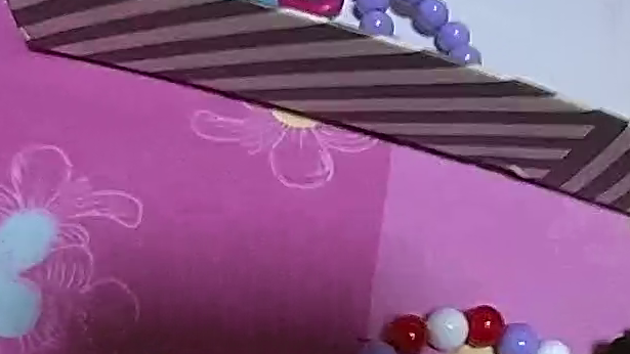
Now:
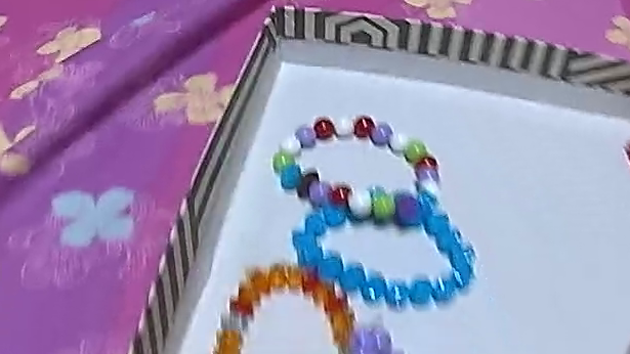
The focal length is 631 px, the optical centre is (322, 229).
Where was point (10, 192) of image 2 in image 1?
out of view
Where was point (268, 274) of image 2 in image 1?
out of view
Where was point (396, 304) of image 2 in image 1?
out of view
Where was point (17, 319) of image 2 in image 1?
out of view
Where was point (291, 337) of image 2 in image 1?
out of view
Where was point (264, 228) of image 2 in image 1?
out of view
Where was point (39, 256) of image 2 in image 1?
out of view
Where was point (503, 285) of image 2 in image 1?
out of view
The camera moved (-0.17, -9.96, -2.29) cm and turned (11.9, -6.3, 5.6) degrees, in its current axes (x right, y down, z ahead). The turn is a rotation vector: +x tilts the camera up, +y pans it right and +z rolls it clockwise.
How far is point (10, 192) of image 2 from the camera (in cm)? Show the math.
Same point in image 1: out of view, so can't triangulate
Depth: about 26.5 cm
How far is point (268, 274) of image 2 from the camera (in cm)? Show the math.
Same point in image 1: out of view, so can't triangulate
Depth: about 24.0 cm
